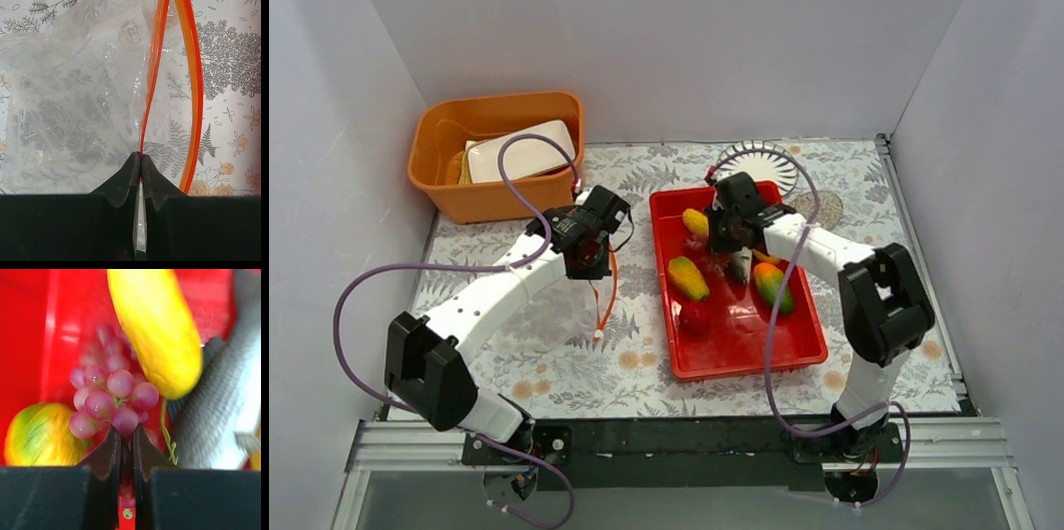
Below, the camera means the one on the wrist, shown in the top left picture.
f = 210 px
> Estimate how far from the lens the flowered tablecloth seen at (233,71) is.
Depth: 9.8 inches.
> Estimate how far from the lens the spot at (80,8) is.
Depth: 10.1 inches.
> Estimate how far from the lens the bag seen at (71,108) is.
Depth: 11.7 inches.
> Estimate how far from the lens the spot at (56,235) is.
Depth: 1.2 inches.
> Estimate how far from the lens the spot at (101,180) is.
Depth: 12.8 inches.
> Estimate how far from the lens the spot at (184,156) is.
Depth: 11.5 inches.
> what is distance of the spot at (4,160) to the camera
Looks like 13.5 inches.
